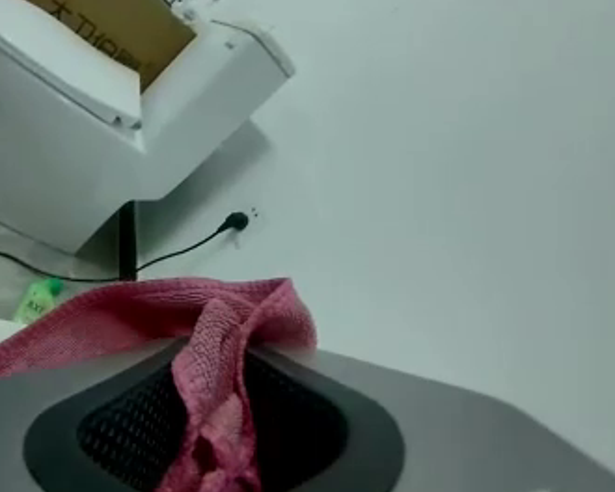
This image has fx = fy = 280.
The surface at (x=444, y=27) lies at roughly 51.0cm from the camera.
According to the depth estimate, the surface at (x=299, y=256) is 48.9cm from the camera.
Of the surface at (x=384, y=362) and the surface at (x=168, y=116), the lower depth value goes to the surface at (x=384, y=362).
